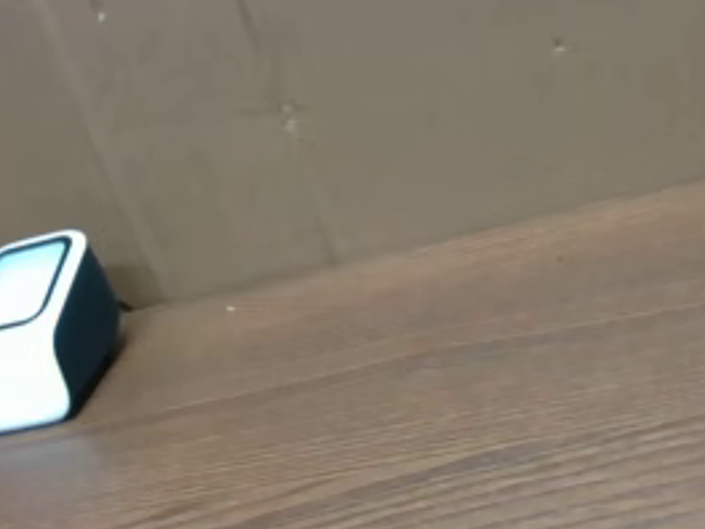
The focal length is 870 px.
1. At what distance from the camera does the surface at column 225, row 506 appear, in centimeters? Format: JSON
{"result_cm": 43.4}
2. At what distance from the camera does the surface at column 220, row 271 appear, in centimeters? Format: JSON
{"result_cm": 68.8}
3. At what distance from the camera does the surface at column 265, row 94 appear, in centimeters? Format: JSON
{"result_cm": 61.5}
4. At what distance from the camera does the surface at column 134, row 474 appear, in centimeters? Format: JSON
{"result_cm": 49.0}
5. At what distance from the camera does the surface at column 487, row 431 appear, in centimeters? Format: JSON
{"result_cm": 42.0}
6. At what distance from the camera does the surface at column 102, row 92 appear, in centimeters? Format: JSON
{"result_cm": 63.4}
